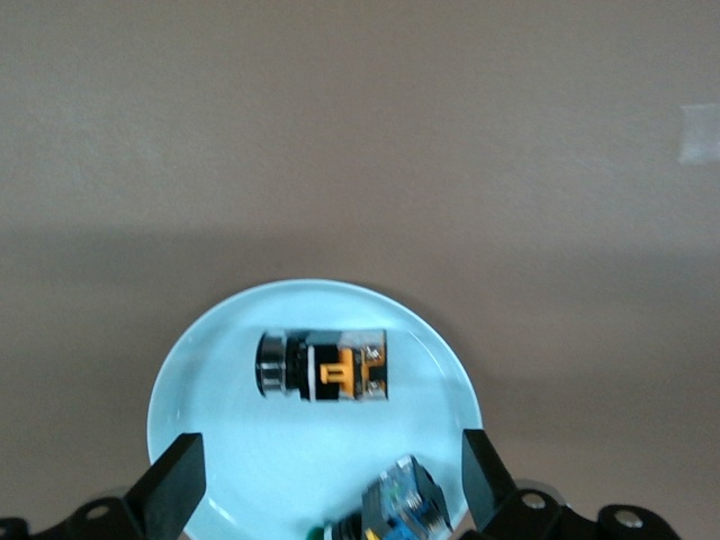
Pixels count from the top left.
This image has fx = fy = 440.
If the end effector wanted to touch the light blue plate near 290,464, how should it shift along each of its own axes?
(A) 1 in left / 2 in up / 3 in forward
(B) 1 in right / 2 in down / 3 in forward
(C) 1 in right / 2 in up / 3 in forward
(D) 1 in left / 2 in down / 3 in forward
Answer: (D)
